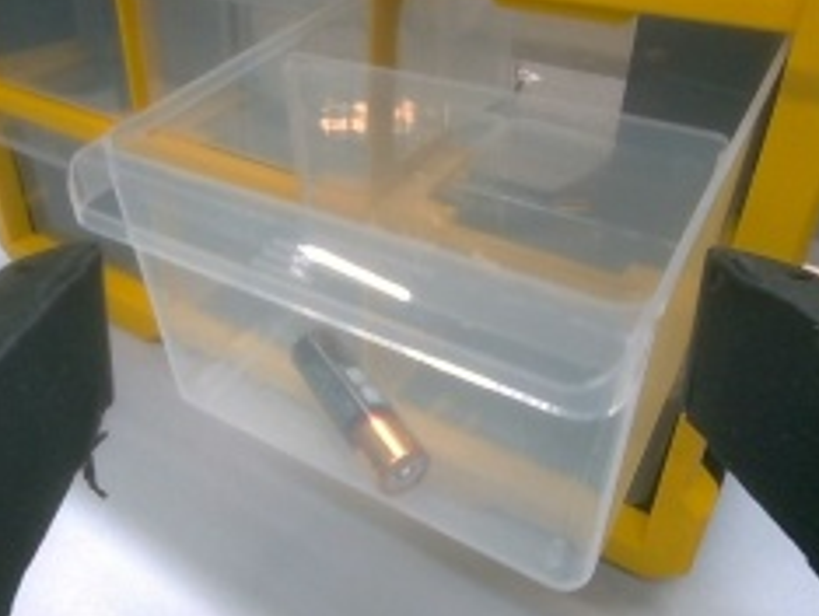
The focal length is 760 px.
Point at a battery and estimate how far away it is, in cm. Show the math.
Pixel: (362, 411)
Edge pixels: (304, 336), (415, 485)
Span in the image = sqrt((415 - 304)**2 + (485 - 336)**2) = 186 px
True span ~ 4.0 cm
Distance from the camera = focal length * true span / span in the image = 760 * 4.0 / 186 = 16.3 cm
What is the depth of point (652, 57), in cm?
20.0
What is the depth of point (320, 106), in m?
0.207
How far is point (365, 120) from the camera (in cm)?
20.2
